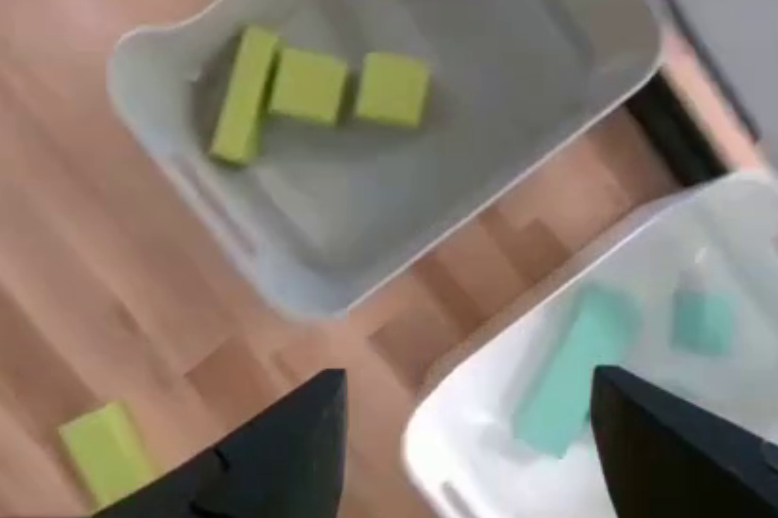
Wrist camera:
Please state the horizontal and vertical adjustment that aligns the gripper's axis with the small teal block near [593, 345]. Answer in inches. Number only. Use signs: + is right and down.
(3.2, 3.4)
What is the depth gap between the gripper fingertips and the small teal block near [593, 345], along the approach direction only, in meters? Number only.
0.196
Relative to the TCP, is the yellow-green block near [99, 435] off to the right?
no
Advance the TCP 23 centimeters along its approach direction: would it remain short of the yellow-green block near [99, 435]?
no
